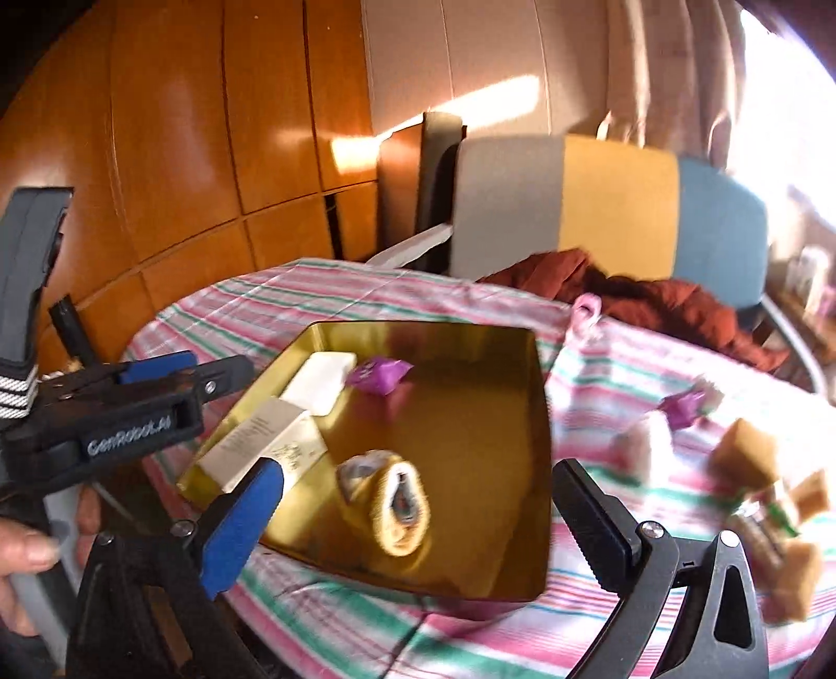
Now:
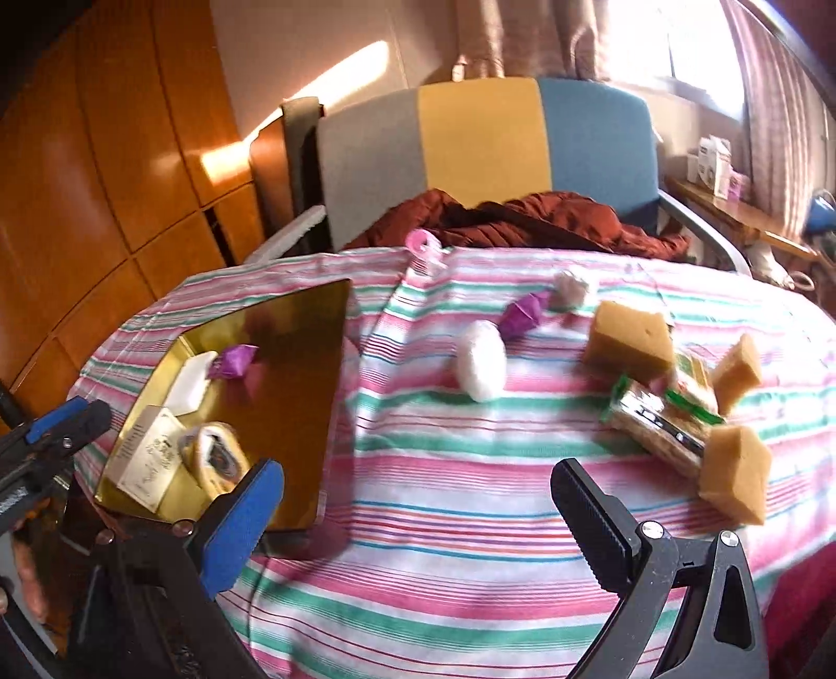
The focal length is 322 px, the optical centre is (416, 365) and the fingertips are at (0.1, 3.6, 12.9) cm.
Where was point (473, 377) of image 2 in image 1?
[649, 466]
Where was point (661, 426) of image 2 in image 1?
[760, 533]
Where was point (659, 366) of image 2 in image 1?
[767, 482]
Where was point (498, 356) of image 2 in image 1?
[668, 451]
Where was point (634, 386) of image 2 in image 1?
[749, 497]
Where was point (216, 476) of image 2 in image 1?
[393, 521]
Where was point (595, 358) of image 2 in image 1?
[725, 466]
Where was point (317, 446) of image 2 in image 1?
[487, 502]
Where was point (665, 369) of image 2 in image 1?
[769, 485]
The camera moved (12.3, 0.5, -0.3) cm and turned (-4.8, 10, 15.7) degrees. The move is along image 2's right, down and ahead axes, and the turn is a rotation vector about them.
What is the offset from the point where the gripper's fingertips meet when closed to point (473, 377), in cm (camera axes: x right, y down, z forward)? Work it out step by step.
In image 1: (649, 466)
Lens distortion: too large to triangulate
Depth by eye ~ 24.3 cm
Right of the camera = (x - centre x) * depth / focal length = (473 - 416) * 24.3 / 322 = 4.3 cm
Down from the camera = (y - centre y) * depth / focal length = (377 - 365) * 24.3 / 322 = 0.9 cm
From the fingertips = (right, down, depth) - fingertips = (4.3, 0.9, 24.3) - (0.1, 3.6, 12.9) = (4.2, -2.7, 11.4) cm
Between the fingers? no
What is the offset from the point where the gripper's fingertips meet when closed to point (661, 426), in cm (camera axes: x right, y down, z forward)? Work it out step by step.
In image 1: (760, 533)
Lens distortion: too large to triangulate
Depth by eye ~ 18.2 cm
Right of the camera ~ 17.9 cm
Down from the camera ~ 4.5 cm
From the fingertips = (right, down, depth) - fingertips = (17.9, 4.5, 18.2) - (0.1, 3.6, 12.9) = (17.8, 0.9, 5.3) cm
Between the fingers? no
